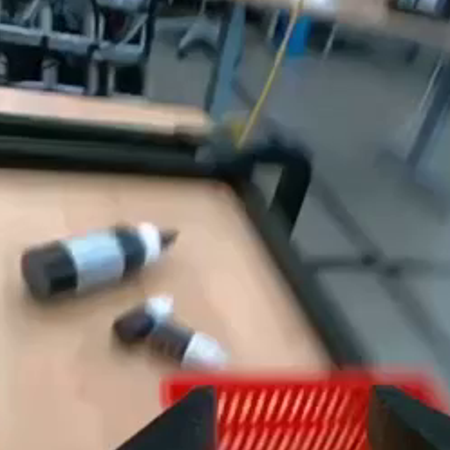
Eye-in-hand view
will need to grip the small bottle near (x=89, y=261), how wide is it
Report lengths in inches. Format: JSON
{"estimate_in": 1.3}
